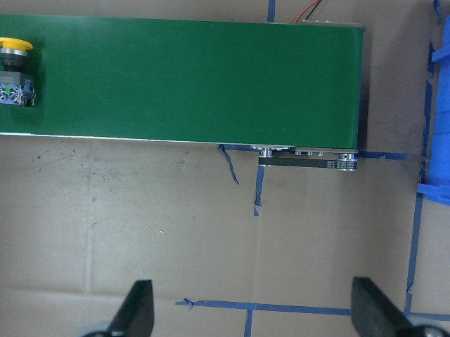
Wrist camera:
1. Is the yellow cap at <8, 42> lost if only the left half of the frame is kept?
no
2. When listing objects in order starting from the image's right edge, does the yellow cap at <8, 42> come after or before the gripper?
after
